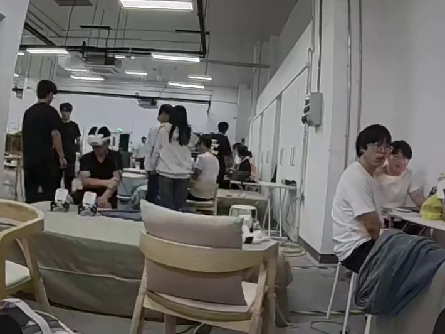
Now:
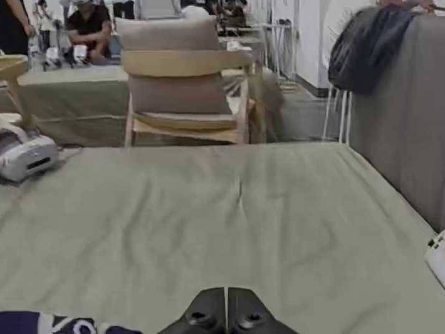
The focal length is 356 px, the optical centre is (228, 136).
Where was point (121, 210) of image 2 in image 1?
out of view
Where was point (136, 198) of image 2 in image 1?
out of view
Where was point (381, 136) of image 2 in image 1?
out of view
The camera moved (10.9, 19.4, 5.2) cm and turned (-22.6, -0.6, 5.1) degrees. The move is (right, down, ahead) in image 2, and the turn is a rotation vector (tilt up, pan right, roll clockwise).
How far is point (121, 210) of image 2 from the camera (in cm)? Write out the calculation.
In image 1: out of view, so can't triangulate
Depth by eye ≈ 66.5 cm
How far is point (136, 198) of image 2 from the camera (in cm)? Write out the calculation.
In image 1: out of view, so can't triangulate
Depth by eye ≈ 71.5 cm
